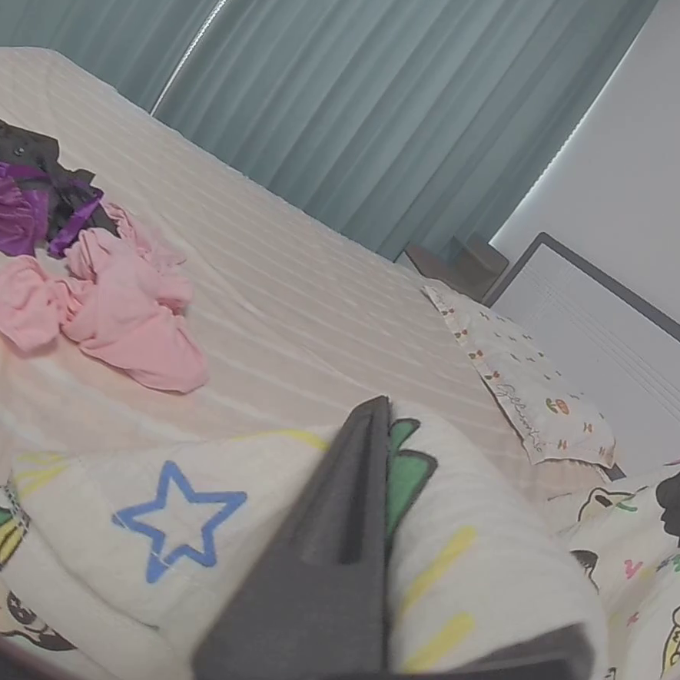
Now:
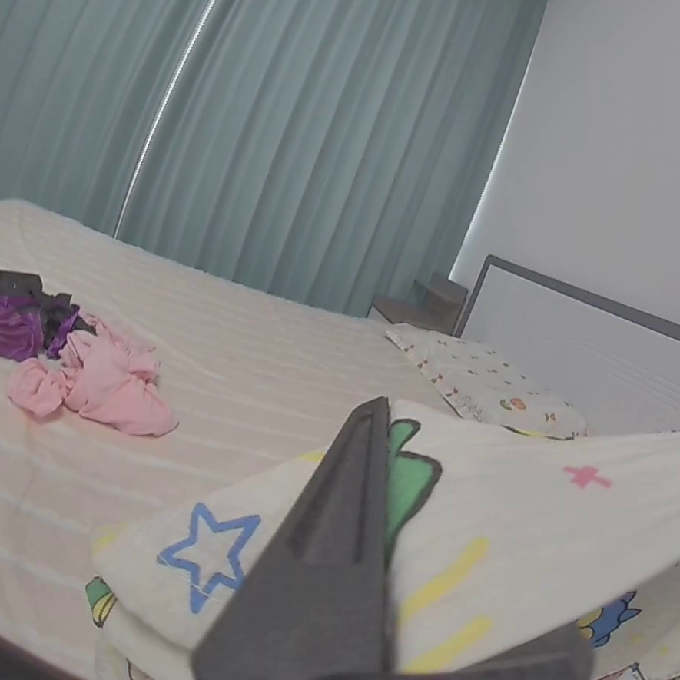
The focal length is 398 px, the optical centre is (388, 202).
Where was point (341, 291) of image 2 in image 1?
[380, 229]
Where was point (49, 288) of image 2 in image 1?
[67, 160]
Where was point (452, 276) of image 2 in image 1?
[494, 242]
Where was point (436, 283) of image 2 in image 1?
[475, 244]
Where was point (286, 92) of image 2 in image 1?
[376, 1]
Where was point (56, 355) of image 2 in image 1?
[60, 253]
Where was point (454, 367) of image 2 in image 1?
[497, 347]
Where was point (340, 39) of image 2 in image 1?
out of view
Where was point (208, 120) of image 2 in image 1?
[283, 10]
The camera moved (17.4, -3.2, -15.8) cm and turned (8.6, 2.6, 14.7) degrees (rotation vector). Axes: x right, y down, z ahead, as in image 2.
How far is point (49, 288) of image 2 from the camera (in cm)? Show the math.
Same point in image 1: (67, 160)
Lens distortion: too large to triangulate
Estimated depth ≈ 74.8 cm
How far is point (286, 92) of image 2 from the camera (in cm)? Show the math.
Same point in image 1: (376, 1)
Lens distortion: too large to triangulate
Estimated depth ≈ 176.3 cm
